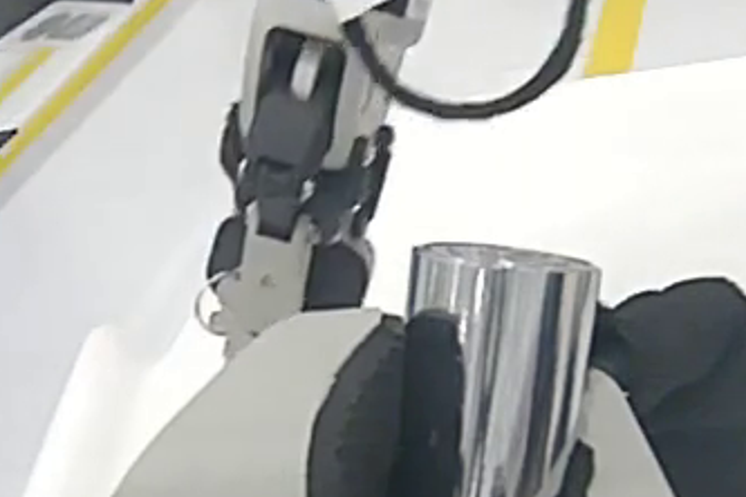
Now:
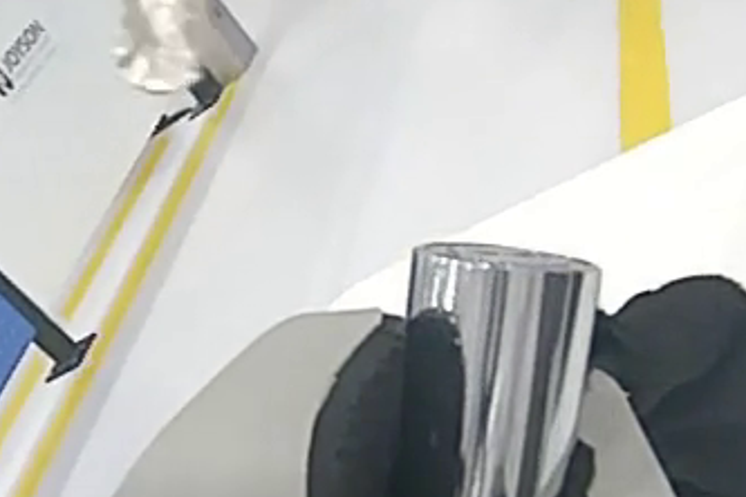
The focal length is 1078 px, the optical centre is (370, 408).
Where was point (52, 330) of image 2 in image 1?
out of view
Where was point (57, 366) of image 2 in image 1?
out of view
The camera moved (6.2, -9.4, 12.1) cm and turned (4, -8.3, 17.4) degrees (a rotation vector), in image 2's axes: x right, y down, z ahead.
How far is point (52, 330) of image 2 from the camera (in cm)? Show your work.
Match in image 1: out of view, so can't triangulate
Depth ~ 296.7 cm
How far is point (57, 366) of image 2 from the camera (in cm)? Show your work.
Match in image 1: out of view, so can't triangulate
Depth ~ 298.7 cm
